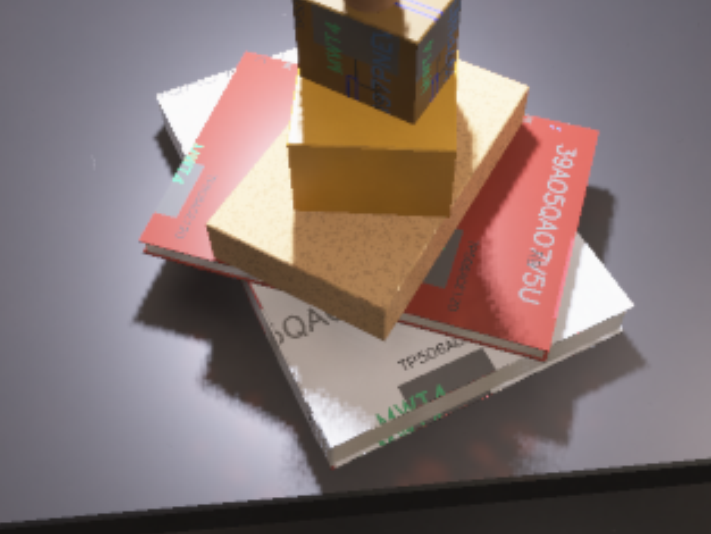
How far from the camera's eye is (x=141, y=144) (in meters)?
0.57

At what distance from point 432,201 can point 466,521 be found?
1022 mm

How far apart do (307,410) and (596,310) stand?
146 millimetres

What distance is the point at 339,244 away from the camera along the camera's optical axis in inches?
17.68

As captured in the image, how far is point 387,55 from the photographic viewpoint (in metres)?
0.40

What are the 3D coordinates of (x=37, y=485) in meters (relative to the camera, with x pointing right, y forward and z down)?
(-0.144, 0.457, 0.098)

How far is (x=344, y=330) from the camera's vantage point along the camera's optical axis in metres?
0.47

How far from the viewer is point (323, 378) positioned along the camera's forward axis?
0.46m

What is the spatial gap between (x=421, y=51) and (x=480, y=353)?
150 mm

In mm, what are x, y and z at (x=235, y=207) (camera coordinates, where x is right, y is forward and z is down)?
(-57, 462, -28)

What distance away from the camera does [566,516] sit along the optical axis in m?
1.39

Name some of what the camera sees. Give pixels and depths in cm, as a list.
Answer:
- box (380, 44): 39.4 cm

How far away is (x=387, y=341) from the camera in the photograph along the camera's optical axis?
466mm

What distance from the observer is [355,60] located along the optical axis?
41.0cm
